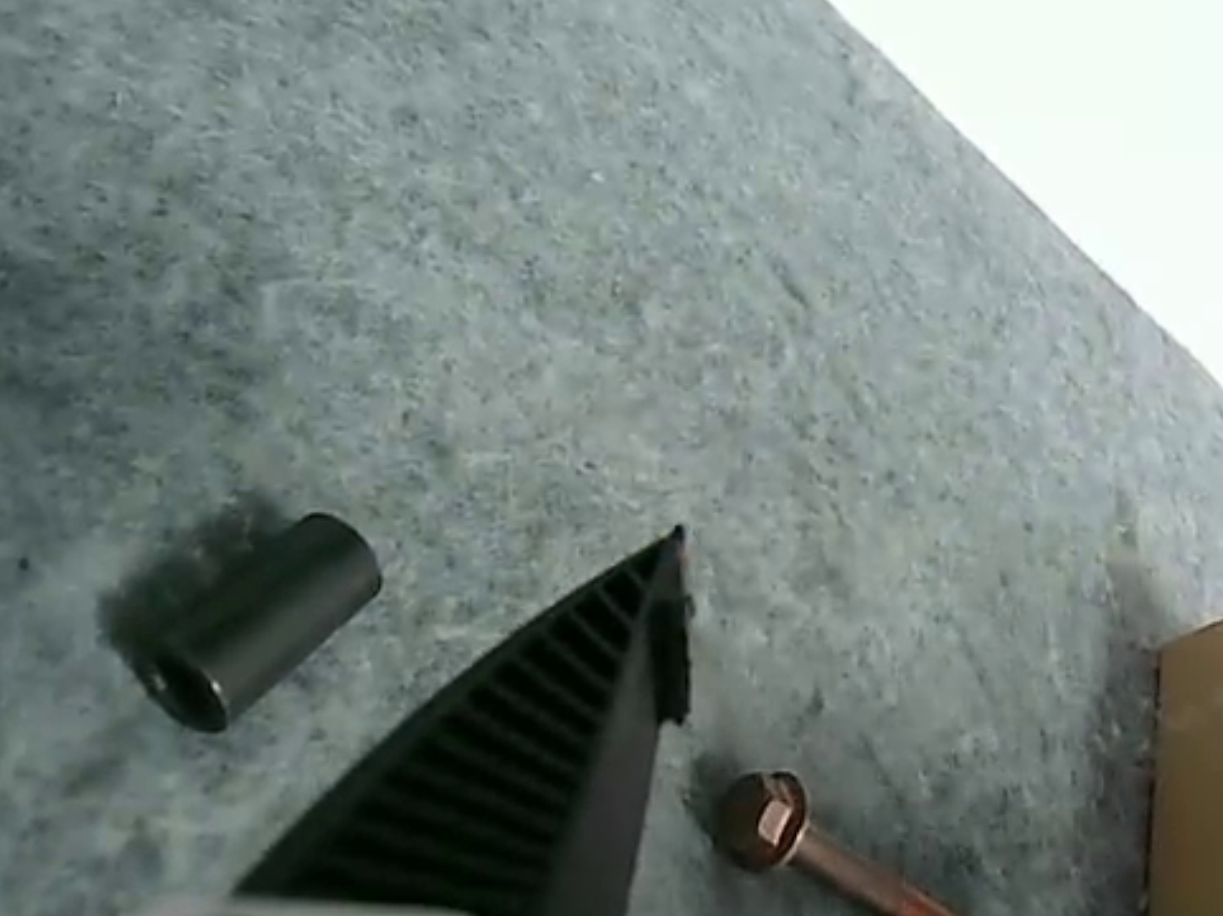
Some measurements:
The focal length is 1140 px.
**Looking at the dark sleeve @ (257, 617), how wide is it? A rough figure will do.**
2 cm

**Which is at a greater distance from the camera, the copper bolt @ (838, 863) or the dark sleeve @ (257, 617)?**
The copper bolt

